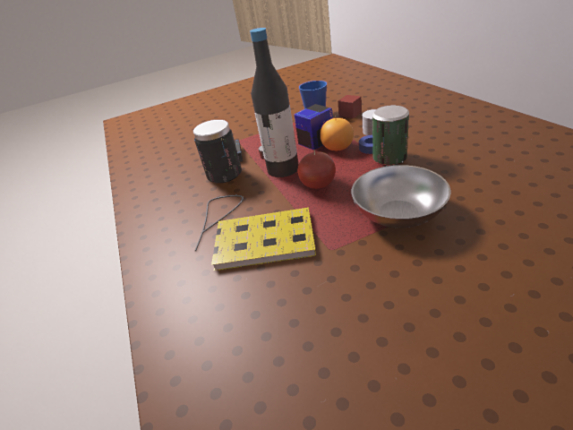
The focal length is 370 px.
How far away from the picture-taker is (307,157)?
75.2 centimetres

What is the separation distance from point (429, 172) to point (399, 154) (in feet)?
0.411

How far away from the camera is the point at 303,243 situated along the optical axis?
2.070ft

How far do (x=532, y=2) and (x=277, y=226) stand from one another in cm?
73.4

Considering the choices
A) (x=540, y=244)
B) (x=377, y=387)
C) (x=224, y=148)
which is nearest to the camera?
(x=377, y=387)

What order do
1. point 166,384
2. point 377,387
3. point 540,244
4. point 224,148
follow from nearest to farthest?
point 377,387 → point 166,384 → point 540,244 → point 224,148

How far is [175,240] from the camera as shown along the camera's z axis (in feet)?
2.353

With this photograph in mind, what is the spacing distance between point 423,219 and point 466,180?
0.675ft

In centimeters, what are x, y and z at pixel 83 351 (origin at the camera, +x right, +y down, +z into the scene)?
(-75.9, 51.1, 138.9)

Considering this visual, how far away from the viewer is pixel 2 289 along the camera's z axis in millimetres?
1749

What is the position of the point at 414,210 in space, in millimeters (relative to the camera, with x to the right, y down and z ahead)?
(231, -9, 672)

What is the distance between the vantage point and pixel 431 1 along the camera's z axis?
1035 millimetres

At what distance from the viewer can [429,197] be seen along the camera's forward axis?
0.675m

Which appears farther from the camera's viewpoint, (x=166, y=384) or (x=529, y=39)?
(x=529, y=39)

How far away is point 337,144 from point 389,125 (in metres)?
0.144

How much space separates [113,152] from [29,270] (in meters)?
1.149

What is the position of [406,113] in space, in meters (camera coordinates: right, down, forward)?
(0.243, -0.206, 0.754)

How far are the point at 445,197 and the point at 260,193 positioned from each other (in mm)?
370

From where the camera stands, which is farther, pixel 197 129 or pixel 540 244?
pixel 197 129

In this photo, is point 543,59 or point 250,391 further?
point 543,59

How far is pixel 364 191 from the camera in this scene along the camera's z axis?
0.703 metres

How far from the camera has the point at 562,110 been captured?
823 mm

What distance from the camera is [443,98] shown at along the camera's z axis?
1.050 metres
